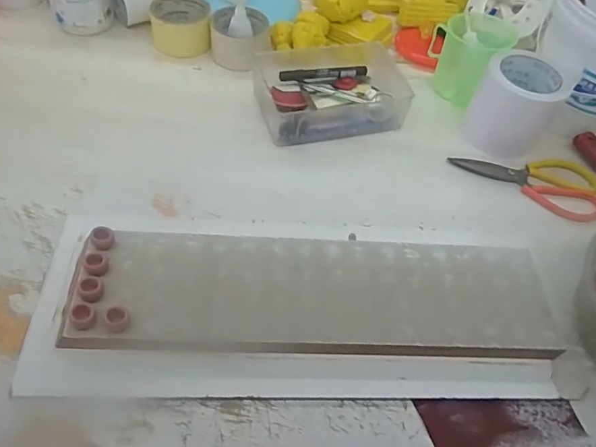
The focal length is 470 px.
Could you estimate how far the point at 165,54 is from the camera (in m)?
0.71

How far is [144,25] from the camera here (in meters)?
0.74

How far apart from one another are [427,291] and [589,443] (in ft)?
0.66

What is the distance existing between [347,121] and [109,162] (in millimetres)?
314

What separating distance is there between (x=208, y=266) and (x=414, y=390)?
232mm

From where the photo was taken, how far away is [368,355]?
452 mm

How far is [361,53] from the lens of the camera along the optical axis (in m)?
0.70

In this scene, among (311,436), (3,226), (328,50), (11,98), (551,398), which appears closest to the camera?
(311,436)

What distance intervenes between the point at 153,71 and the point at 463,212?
48.3 cm

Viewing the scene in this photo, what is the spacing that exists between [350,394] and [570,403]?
8.58 inches

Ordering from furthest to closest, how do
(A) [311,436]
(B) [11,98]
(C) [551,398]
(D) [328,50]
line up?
(D) [328,50], (B) [11,98], (C) [551,398], (A) [311,436]

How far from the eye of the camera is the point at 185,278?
0.45 m

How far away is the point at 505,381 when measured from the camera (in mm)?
457

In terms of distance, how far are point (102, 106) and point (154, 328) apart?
0.36 m

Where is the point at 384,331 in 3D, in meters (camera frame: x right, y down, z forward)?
(0.083, 0.103, 0.443)

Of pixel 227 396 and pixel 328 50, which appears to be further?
pixel 328 50

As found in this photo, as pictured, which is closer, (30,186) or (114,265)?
(114,265)

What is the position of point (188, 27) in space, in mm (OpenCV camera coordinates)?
(-162, -289, 689)

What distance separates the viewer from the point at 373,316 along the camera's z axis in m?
0.45

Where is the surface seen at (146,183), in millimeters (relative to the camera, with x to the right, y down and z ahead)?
(-182, -48, 560)

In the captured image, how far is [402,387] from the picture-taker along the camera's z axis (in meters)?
0.44

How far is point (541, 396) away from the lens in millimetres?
455

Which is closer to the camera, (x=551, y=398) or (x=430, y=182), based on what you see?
(x=551, y=398)
